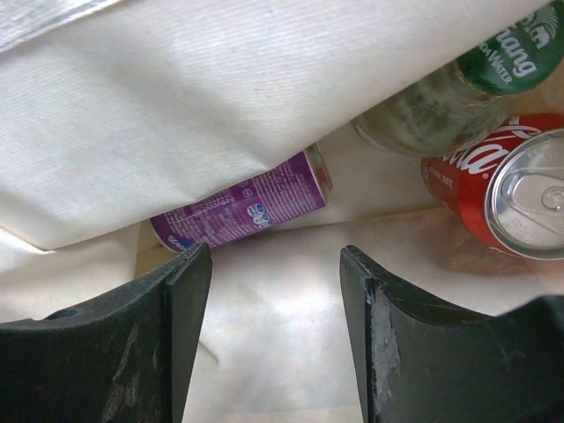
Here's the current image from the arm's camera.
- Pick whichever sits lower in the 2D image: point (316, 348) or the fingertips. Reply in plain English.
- In the 2D image, point (316, 348) appears lower than the fingertips.
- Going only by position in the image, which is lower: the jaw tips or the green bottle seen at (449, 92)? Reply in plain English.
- The jaw tips are lower in the image.
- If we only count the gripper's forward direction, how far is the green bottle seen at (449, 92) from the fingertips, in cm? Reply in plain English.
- In the gripper's forward direction, the gap from the tips to the green bottle seen at (449, 92) measures 2.9 cm.
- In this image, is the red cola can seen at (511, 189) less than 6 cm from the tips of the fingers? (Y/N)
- N
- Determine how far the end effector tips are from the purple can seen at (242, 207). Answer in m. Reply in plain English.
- The purple can seen at (242, 207) sits 0.068 m from the gripper's fingertips.
